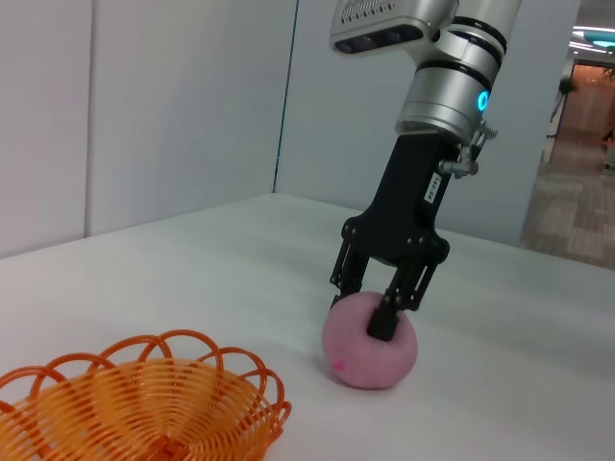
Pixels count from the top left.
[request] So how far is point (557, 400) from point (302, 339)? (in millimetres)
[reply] 177 mm
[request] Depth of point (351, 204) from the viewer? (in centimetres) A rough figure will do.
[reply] 86 cm
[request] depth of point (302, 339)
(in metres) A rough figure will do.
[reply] 0.43 m
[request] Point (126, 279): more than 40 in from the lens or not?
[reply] No
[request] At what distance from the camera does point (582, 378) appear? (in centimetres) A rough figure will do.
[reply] 43 cm
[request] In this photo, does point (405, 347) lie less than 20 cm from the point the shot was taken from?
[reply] No
